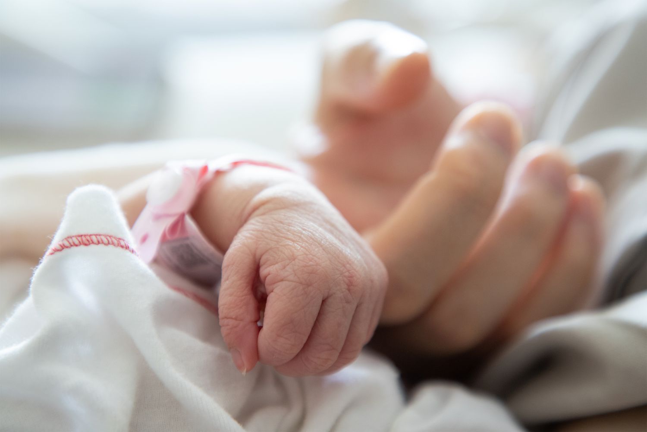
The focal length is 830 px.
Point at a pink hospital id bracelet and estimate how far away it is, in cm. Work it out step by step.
Pixel: (176, 219)
Endpoints: (169, 268), (196, 161)
Span in the image = √((196 - 169)² + (268 - 161)²) = 110 px
Actual span ≈ 3.2 cm
Depth = focal length × actual span / span in the image = 830 × 3.2 / 110 = 24.1 cm
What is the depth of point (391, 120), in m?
0.328
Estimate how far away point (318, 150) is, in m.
0.334
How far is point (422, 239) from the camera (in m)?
0.264
